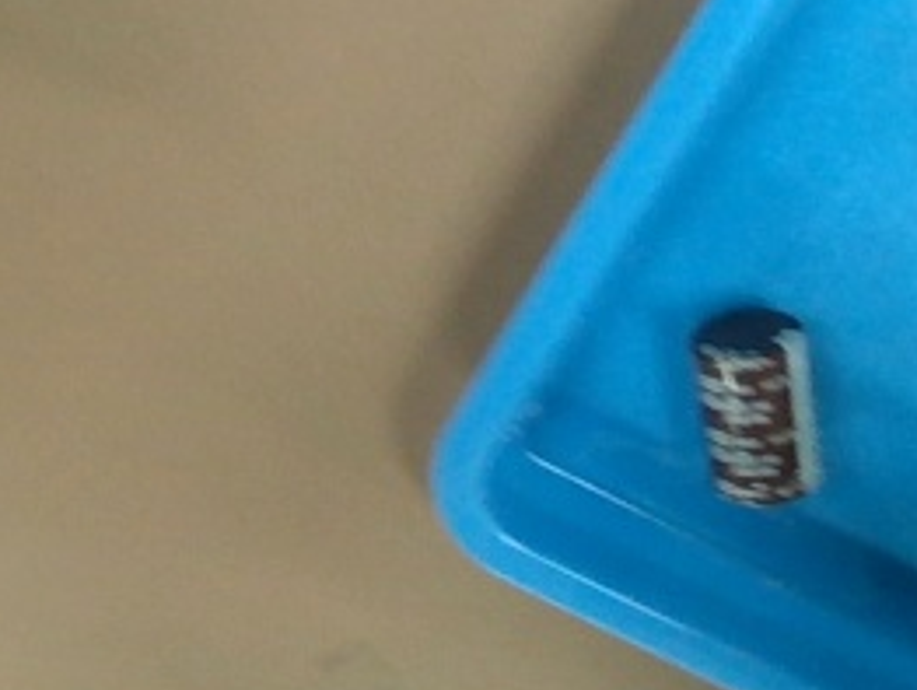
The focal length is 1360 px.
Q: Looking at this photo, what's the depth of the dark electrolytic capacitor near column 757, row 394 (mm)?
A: 353 mm
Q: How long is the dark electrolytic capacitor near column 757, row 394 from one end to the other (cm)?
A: 5.4 cm
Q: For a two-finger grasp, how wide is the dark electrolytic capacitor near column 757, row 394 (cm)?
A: 2.7 cm
